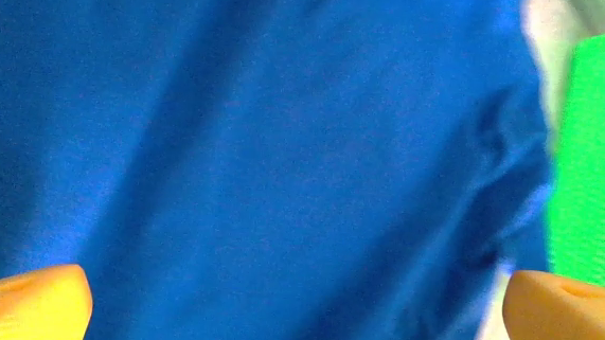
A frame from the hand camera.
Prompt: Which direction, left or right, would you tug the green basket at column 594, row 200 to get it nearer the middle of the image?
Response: left

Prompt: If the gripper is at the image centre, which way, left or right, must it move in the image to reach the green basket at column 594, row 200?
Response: right

